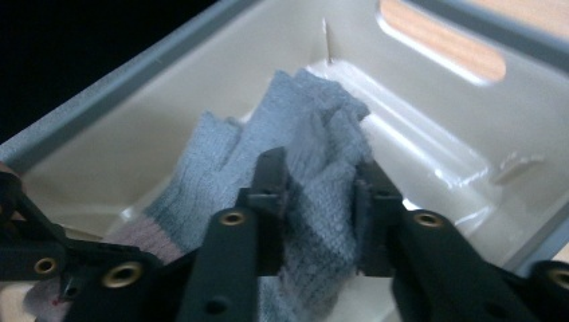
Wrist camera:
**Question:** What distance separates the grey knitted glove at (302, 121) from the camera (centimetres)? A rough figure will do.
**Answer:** 10 cm

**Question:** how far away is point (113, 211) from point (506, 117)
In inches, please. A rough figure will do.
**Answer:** 10 in

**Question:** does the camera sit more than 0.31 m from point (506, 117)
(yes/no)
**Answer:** No

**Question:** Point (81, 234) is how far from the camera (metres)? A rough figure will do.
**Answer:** 0.20 m

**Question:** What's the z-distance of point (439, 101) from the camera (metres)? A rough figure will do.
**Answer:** 0.19 m

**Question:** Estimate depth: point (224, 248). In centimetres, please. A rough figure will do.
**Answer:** 6 cm

